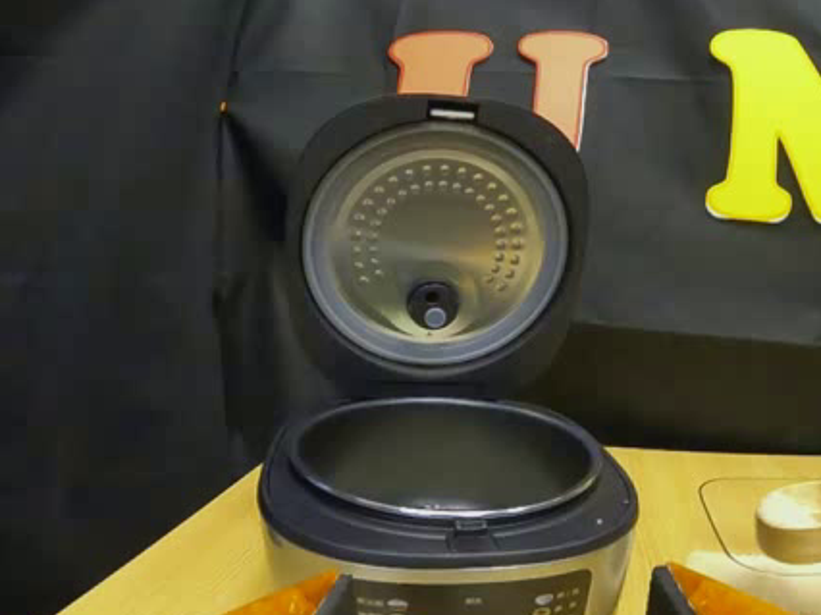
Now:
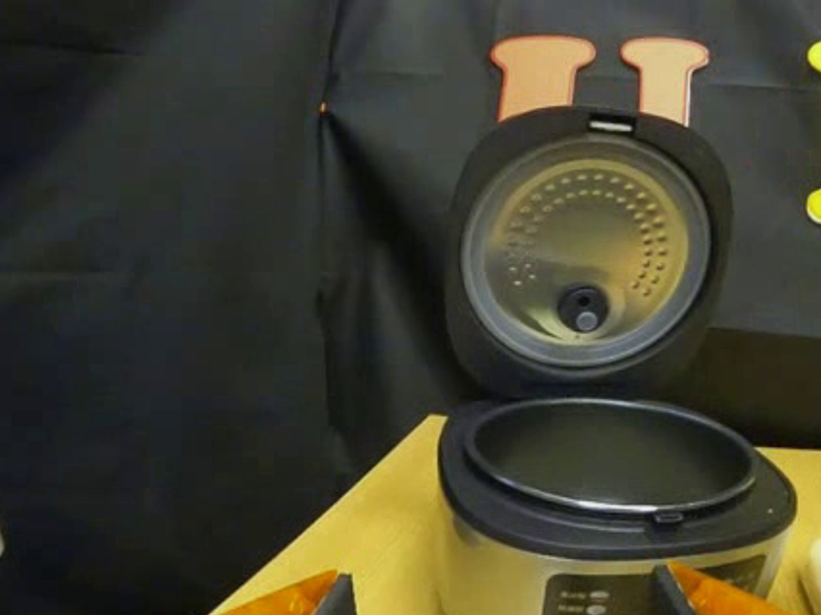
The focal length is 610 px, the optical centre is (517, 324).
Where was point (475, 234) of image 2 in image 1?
[316, 227]
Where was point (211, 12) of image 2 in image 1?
[117, 11]
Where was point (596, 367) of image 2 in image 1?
[449, 365]
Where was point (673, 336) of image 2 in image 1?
[531, 333]
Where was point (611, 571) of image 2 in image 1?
[426, 580]
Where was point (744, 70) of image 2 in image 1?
[645, 62]
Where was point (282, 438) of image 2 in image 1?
[181, 440]
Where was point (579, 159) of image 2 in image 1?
[423, 148]
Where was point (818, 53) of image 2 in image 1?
[720, 43]
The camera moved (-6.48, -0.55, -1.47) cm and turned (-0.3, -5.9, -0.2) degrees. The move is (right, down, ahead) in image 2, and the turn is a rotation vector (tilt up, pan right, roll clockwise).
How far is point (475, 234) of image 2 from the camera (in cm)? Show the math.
Same point in image 1: (316, 227)
Lens distortion: too large to triangulate
Depth ≈ 42.2 cm
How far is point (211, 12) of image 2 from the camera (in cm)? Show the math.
Same point in image 1: (117, 11)
Lens distortion: too large to triangulate
Depth ≈ 69.9 cm
